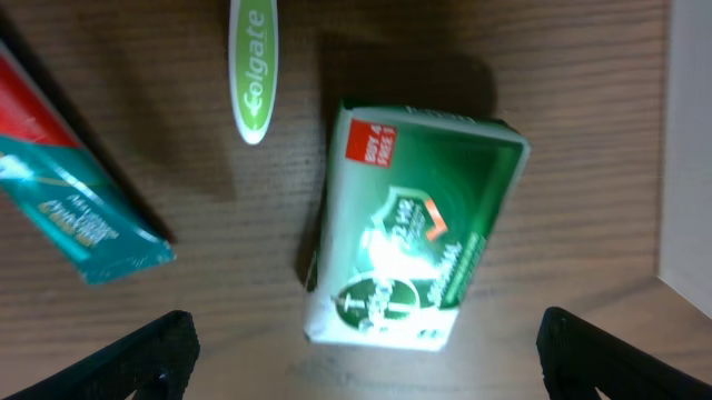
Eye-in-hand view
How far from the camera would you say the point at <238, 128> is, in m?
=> The depth is 0.110 metres.
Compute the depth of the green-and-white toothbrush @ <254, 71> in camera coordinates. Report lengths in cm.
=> Close to 9.9 centimetres.
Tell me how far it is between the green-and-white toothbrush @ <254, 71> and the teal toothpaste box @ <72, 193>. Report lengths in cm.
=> My estimate is 6.7 centimetres.
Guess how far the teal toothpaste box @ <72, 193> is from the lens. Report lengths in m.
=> Approximately 0.108 metres.
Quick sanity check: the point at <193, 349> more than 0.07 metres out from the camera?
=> Yes
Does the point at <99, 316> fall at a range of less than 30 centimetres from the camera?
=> Yes
